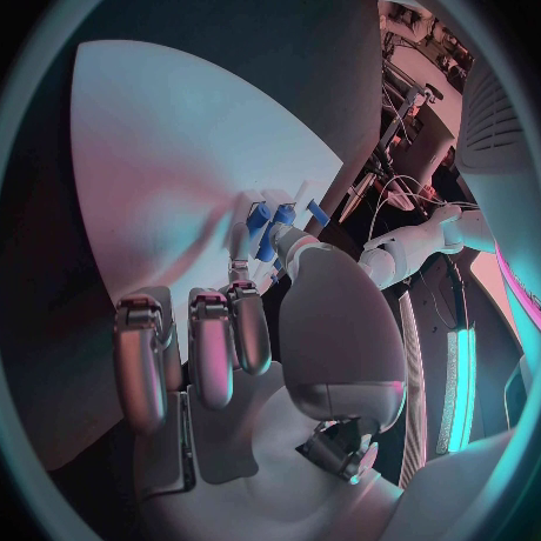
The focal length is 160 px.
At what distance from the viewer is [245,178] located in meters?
0.12

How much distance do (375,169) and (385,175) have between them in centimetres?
5.4

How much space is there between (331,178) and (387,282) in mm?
257

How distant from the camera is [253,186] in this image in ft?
0.45

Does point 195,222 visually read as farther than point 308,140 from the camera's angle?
No

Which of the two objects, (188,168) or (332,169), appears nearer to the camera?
(188,168)

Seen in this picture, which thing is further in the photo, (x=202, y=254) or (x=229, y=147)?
(x=202, y=254)

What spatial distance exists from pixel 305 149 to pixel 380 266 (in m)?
0.31

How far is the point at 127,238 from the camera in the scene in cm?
7.0

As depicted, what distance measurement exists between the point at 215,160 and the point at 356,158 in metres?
0.44

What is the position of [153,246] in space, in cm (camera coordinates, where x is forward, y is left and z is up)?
(9.0, 7.9, 1.3)

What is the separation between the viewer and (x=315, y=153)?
0.18 m

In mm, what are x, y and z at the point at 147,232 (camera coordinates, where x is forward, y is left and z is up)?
(80, 76, 19)

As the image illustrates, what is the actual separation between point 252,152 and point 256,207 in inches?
1.47

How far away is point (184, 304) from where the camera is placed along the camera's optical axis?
16.5 centimetres

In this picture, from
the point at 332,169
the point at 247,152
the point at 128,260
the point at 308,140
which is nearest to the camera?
the point at 128,260

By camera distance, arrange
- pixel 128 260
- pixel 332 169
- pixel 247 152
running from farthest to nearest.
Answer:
pixel 332 169 > pixel 247 152 > pixel 128 260

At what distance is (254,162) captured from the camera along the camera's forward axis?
0.12 meters

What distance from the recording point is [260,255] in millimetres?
189

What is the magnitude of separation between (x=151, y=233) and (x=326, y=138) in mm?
218

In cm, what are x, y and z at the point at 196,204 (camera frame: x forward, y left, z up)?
(10.1, 5.1, 3.7)

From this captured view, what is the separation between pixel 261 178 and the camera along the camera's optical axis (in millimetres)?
137

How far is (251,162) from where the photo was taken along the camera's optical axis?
0.12 m
